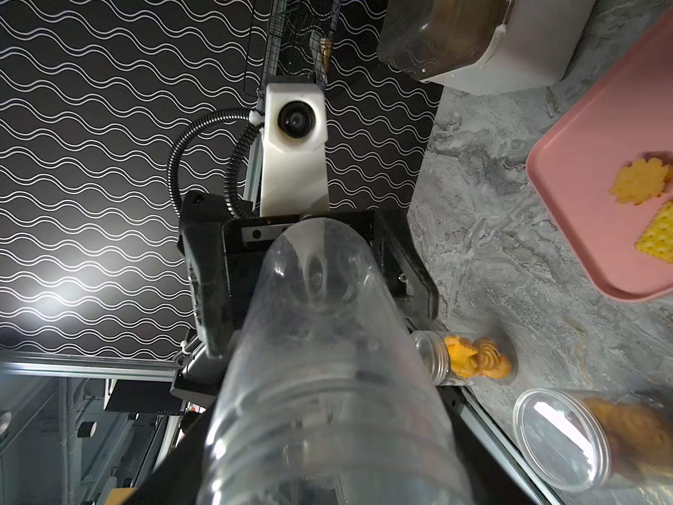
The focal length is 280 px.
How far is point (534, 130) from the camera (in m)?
0.405
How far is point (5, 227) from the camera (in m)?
0.583
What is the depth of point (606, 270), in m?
0.297
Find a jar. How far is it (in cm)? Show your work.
Position in the image: (461, 358)
Opposite edges: (461, 385), (464, 333)
Size in the image = √((464 − 461)² + (385 − 333)²) = 52 px
Actual size ≈ 6.9 cm
Distance from the camera = focal length × actual size / size in the image = 280 × 6.9 / 52 = 37.2 cm
